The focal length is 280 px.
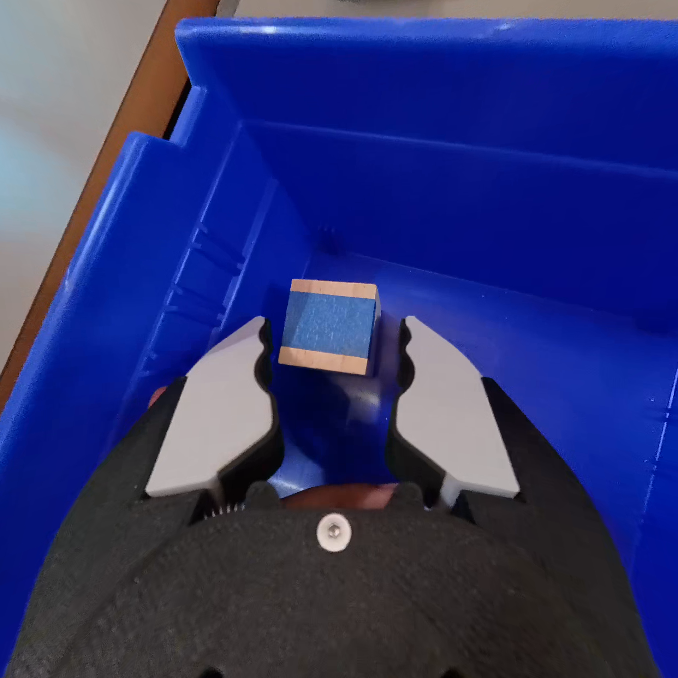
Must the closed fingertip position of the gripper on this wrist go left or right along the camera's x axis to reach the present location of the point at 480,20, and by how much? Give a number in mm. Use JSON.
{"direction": "right", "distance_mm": 31}

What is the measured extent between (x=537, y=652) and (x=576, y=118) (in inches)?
4.09

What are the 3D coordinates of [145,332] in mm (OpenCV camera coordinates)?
(-63, -2, 92)

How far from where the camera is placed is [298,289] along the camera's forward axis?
0.415ft

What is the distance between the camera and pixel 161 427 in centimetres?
7.3

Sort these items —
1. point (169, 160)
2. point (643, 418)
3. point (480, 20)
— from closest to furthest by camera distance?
point (480, 20), point (169, 160), point (643, 418)

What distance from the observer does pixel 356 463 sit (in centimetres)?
14.6

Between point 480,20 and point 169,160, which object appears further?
point 169,160

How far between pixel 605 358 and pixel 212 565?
16.8 cm

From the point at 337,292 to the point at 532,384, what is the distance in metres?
0.102

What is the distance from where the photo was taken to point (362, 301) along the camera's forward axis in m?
0.119

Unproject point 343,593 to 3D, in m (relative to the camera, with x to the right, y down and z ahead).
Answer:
(0.001, 0.039, 0.043)

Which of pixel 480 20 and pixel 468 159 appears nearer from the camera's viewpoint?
pixel 480 20

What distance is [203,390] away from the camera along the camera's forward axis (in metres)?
0.085

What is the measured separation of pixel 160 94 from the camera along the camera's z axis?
0.208m

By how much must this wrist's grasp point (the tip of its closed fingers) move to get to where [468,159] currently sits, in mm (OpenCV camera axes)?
(41, -45, -59)

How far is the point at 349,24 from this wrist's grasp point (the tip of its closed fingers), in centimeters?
10.1

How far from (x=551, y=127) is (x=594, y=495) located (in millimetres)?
144

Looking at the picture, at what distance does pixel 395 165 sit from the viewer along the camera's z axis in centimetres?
9.7

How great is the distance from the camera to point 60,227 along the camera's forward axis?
7.16 inches

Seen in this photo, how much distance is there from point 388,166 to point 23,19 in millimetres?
365

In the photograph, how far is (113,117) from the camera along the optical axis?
0.620 feet

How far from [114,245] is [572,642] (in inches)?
4.75

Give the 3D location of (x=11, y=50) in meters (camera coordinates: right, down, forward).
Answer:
(-0.263, -0.231, 0.228)

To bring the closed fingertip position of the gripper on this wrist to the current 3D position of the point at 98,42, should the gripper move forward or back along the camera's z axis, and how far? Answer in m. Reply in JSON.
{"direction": "forward", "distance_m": 0.061}

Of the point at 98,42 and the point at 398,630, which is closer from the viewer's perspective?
the point at 398,630

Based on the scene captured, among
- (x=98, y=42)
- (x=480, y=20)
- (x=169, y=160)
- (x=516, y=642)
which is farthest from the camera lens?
(x=98, y=42)
